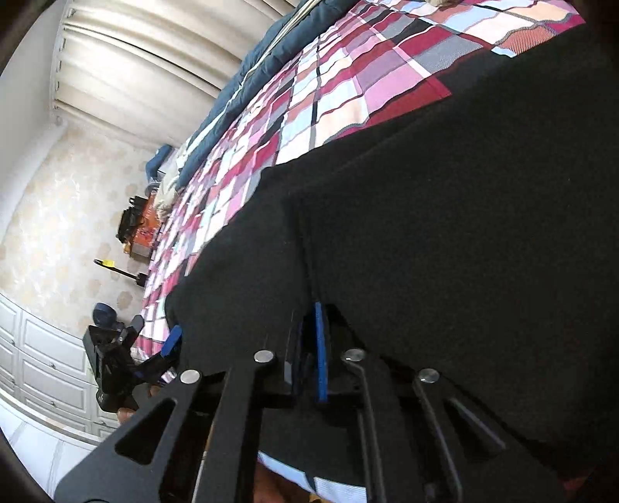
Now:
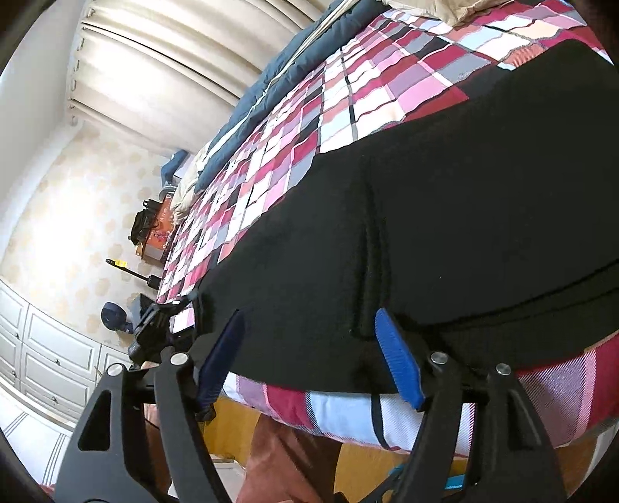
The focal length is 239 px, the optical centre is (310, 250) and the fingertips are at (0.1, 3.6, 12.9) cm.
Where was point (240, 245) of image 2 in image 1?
[196, 265]
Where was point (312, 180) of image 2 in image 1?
[259, 198]
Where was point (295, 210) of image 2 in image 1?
[240, 234]
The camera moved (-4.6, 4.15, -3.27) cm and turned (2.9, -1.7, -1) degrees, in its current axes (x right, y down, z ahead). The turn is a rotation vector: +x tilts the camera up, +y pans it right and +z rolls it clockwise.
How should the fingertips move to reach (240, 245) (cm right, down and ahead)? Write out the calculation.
In image 1: (196, 265)
Lens distortion: too large to triangulate
Estimated depth ≈ 33.0 cm
Right of the camera ≈ -9.9 cm
Down from the camera ≈ -0.8 cm
Offset = (right, down, depth) - fingertips = (-9.9, -0.8, 33.0) - (0.1, 3.6, 12.9) = (-10.0, -4.4, 20.1) cm
Is that point where the fingertips would close? no
